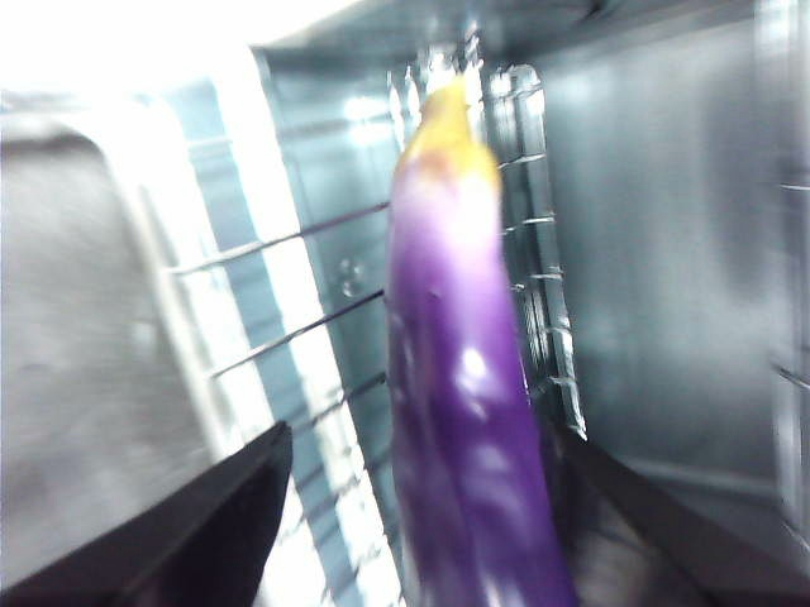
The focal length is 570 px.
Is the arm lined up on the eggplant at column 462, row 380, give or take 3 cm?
yes
